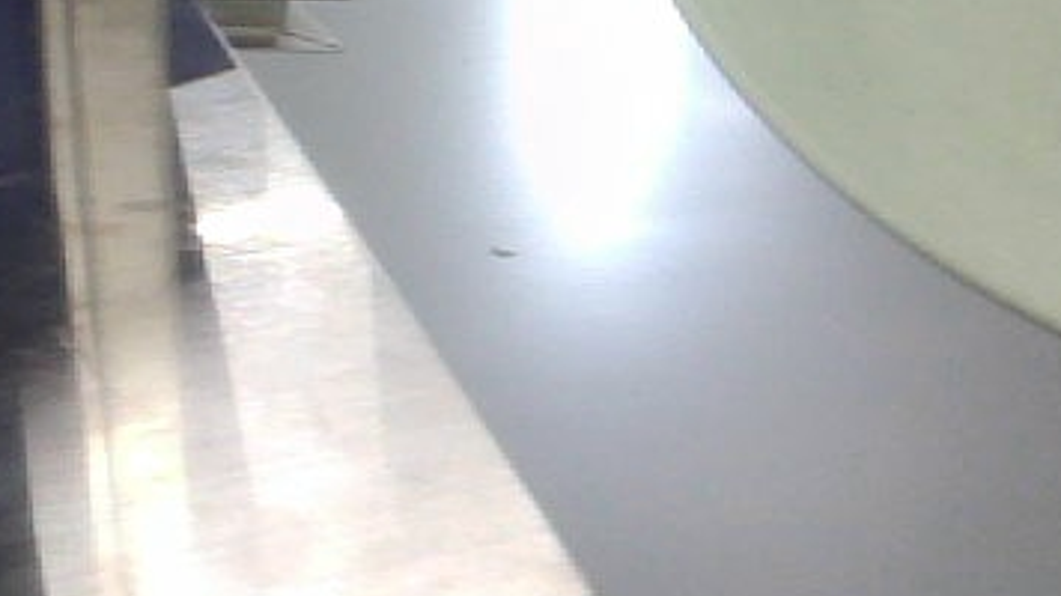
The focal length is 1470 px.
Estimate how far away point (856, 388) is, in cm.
176.0
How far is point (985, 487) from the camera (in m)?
1.555
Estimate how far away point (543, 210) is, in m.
2.242
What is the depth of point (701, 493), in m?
1.574
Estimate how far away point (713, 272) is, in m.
1.999
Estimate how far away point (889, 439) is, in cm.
166.6
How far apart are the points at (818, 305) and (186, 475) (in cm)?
175.9
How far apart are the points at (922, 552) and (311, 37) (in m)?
0.936
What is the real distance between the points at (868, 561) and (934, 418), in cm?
28.2
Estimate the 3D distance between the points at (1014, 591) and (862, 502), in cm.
18.4
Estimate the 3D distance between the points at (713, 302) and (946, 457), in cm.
39.6
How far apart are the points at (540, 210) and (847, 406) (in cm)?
65.0
